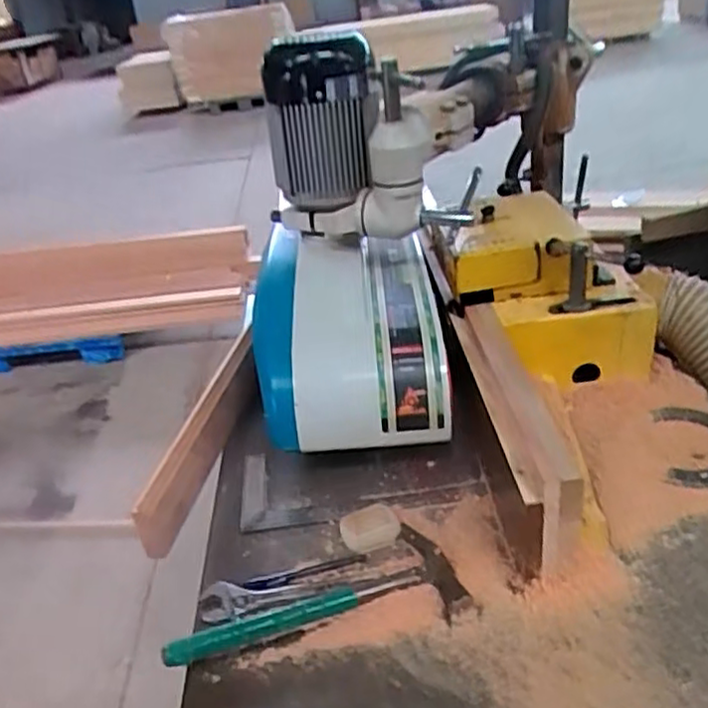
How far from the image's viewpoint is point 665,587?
703 mm

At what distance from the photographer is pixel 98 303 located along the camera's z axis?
2.749 metres

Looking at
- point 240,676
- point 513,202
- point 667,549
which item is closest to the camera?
point 240,676

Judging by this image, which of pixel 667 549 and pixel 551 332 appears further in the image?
pixel 551 332

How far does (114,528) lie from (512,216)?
1.611 meters

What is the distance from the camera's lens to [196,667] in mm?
675

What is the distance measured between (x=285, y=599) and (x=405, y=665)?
0.473 ft

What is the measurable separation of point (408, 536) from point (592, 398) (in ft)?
1.119

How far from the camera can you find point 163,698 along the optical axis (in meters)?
1.570

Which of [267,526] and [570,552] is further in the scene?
[267,526]

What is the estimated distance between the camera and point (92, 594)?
1.880 m

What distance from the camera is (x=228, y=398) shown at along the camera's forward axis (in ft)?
3.358

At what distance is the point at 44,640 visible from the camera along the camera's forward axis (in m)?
1.786

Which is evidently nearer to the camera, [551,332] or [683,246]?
[551,332]

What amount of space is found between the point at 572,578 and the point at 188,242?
2221 mm

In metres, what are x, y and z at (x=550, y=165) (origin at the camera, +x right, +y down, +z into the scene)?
(0.354, -0.340, 1.259)

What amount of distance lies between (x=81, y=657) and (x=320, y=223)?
1.316 meters

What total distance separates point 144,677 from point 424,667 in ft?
3.960

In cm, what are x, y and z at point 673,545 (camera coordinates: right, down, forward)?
(34.4, 20.6, 75.1)

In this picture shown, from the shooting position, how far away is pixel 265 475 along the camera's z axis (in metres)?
0.918

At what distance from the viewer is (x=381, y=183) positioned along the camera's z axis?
914 millimetres

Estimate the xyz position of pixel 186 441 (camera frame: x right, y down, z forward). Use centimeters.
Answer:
(-21.4, 11.1, 89.2)

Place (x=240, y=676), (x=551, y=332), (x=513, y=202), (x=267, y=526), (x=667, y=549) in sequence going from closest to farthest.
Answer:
1. (x=240, y=676)
2. (x=667, y=549)
3. (x=267, y=526)
4. (x=551, y=332)
5. (x=513, y=202)
